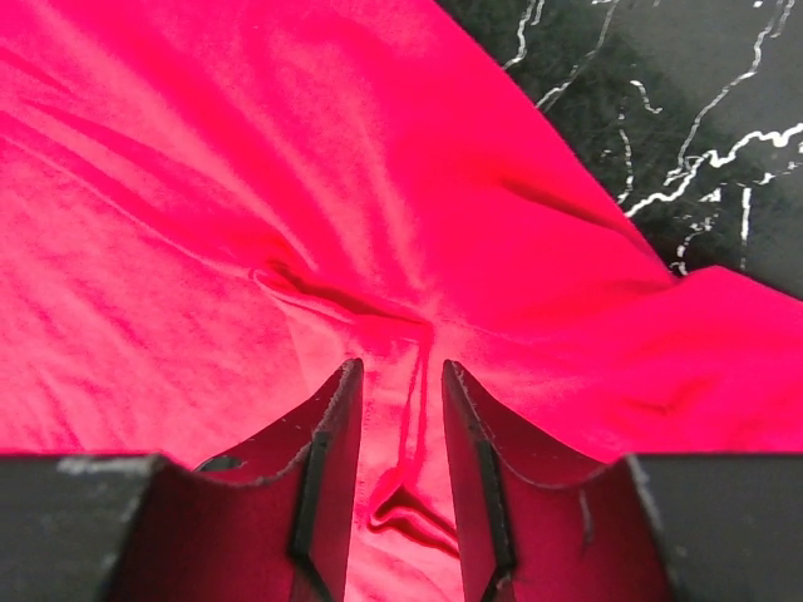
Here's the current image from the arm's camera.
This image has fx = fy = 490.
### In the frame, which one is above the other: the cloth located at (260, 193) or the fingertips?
the cloth located at (260, 193)

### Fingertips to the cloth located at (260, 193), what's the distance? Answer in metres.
about 0.087 m

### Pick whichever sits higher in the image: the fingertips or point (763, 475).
the fingertips

